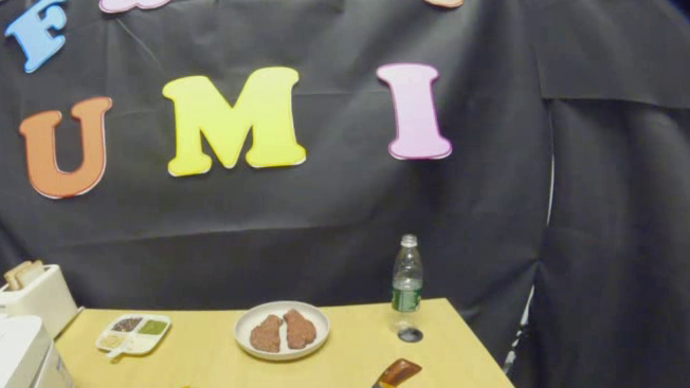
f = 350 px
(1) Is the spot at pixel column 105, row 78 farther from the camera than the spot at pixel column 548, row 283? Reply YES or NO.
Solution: NO.
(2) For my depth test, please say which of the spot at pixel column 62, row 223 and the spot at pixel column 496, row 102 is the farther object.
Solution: The spot at pixel column 496, row 102.
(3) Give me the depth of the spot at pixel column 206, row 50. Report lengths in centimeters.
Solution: 81.4 centimetres.
